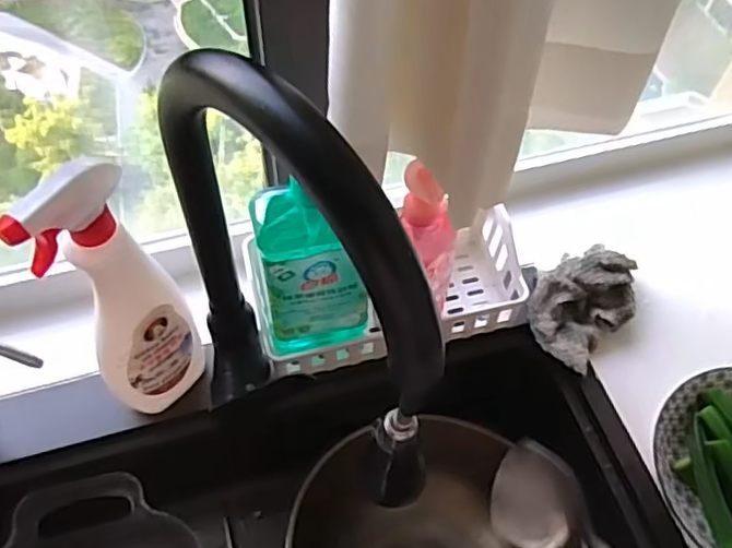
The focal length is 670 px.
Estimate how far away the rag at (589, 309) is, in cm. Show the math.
Opposite edges: (623, 254), (543, 350)
Actual span ≈ 13.1 cm
Apparent span = √((623 - 543)² + (350 - 254)²) = 125 px
Depth = focal length × actual span / apparent span = 670 × 13.1 / 125 = 70.2 cm
